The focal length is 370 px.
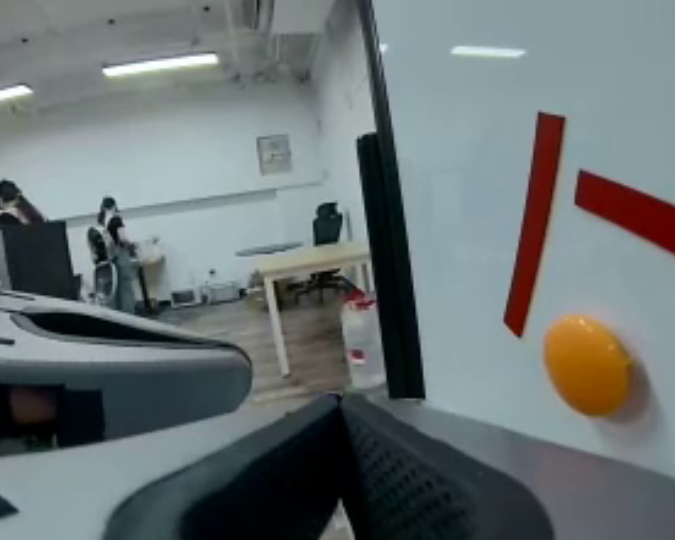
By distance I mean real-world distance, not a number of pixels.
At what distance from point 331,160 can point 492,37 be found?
4.25 metres

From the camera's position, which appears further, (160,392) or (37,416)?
(160,392)

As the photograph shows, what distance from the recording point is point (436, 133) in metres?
0.16

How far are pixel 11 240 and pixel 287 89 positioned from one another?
3551 mm

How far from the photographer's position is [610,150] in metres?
0.08

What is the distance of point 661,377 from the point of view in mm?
73

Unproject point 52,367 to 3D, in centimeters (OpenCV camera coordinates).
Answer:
(-7.6, 2.8, 8.5)

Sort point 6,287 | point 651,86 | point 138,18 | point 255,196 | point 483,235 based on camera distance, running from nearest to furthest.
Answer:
point 651,86
point 483,235
point 6,287
point 138,18
point 255,196

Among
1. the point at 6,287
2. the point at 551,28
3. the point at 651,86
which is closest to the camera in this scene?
the point at 651,86

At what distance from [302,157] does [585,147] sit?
4420 millimetres

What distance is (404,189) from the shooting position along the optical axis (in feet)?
0.69

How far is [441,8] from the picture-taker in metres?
0.13

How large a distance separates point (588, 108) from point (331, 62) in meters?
3.92

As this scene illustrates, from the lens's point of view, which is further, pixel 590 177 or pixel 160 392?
pixel 160 392

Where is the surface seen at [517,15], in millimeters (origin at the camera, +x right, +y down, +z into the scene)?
(56, -77, 91)

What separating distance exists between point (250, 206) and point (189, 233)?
2.662 ft

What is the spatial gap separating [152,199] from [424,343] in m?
4.49

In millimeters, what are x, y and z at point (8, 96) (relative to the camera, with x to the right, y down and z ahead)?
(-3792, -1839, 3095)

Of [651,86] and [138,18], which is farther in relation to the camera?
[138,18]

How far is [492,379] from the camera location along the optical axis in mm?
153

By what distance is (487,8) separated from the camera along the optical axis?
4.03 inches

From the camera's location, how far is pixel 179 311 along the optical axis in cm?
447.4

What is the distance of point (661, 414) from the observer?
0.07 m
